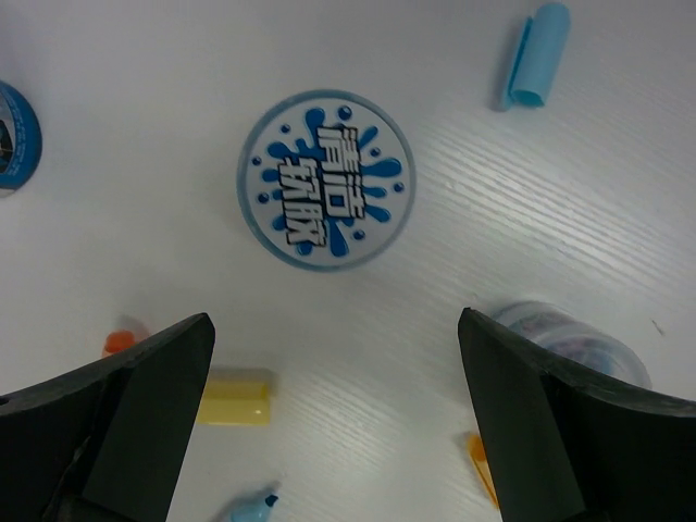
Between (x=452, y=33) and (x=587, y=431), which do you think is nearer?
(x=587, y=431)

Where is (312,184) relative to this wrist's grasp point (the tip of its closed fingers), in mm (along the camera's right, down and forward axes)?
(-8, -47, 3)

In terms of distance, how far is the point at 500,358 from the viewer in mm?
108

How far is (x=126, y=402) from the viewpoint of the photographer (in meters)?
0.09

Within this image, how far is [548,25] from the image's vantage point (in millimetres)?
189

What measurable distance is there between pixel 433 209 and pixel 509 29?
92 millimetres

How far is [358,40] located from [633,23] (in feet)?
0.42

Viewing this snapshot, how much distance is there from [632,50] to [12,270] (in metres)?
0.34

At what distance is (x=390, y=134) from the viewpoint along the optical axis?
0.15m

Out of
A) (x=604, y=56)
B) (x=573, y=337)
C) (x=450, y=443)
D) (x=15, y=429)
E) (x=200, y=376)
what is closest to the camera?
(x=15, y=429)

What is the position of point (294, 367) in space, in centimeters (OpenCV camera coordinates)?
(-3.0, 5.6, 23.2)

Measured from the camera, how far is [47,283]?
23.6 centimetres

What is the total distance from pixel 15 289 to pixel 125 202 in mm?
83

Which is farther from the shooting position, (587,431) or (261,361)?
(261,361)

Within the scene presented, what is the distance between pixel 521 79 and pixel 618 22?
5.8 cm

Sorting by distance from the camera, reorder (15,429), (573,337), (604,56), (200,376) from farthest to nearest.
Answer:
1. (604,56)
2. (573,337)
3. (200,376)
4. (15,429)

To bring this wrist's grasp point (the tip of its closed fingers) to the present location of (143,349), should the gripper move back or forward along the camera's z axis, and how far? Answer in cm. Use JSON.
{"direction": "back", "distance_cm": 4.3}

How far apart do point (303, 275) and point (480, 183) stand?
0.331 feet

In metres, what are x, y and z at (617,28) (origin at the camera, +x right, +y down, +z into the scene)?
(0.126, -0.111, 0.201)

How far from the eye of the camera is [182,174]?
0.732ft

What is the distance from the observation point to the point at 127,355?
103 mm

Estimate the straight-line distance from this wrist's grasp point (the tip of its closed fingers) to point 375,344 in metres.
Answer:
0.08

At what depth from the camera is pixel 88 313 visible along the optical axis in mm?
236

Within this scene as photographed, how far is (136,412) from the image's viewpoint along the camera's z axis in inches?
3.79

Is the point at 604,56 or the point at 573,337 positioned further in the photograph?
the point at 604,56

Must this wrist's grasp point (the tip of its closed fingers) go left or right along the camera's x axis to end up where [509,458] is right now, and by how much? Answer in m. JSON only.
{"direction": "right", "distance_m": 0.044}

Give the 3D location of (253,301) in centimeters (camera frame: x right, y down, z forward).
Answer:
(-5.1, 2.0, 22.9)
